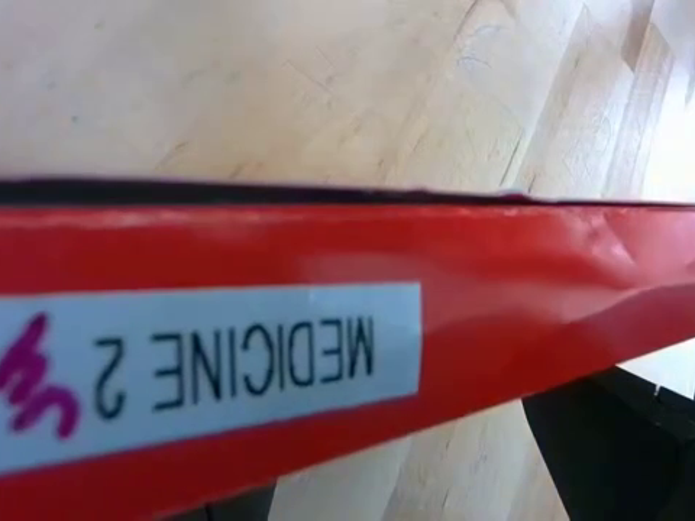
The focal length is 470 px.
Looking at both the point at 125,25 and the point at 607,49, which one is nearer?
the point at 125,25

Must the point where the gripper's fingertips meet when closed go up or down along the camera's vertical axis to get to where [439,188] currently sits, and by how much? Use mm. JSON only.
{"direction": "up", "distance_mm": 43}

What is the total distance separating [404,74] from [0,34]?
0.337ft

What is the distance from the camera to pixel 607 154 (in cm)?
20.9

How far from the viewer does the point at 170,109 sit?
0.11 meters

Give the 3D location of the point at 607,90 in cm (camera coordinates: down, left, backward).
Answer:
(-8.0, -12.2, -21.5)

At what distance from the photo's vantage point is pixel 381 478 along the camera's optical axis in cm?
12.7

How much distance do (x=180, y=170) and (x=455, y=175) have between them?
0.288 feet

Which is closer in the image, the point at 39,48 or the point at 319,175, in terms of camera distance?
the point at 39,48

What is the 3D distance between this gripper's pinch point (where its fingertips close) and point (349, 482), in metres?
0.04

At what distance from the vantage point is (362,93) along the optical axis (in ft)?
0.45

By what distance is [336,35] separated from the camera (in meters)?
0.14

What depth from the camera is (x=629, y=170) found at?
8.56 inches

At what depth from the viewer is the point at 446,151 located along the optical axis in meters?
0.15

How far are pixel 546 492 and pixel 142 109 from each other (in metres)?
0.17

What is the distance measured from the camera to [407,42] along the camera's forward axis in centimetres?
15.0

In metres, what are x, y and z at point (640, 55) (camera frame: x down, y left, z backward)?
(-0.107, -0.153, -0.237)

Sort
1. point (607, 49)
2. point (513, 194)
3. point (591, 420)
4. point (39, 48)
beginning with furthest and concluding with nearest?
point (607, 49)
point (513, 194)
point (39, 48)
point (591, 420)

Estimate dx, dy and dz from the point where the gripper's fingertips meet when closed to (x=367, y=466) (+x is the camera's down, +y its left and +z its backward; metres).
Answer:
(0.035, 0.009, -0.016)

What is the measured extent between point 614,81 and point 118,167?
0.730ft

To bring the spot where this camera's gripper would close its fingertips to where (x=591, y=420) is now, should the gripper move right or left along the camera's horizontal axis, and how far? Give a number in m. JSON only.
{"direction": "right", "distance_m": 0.025}

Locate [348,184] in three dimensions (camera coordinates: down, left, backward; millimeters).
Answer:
(-21, 0, -129)

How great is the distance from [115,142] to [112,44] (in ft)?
0.07

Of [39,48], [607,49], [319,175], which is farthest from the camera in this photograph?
[607,49]

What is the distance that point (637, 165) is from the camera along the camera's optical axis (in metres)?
0.22

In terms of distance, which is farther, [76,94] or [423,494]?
[423,494]
